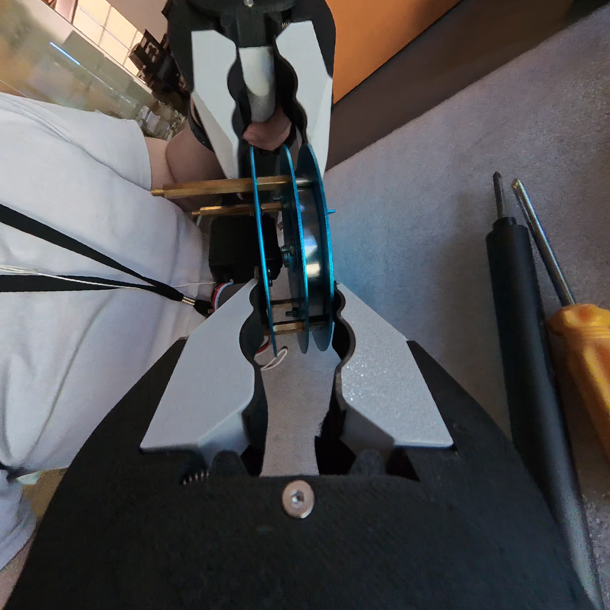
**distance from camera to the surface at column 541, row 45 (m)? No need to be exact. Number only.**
0.17

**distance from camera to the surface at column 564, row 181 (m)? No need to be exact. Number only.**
0.13

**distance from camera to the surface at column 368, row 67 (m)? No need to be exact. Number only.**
0.27

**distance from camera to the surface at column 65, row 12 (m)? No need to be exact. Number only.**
4.43

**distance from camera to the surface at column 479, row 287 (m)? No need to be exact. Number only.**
0.14

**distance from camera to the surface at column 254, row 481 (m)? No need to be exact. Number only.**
0.05

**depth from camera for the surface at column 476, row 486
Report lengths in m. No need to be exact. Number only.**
0.06

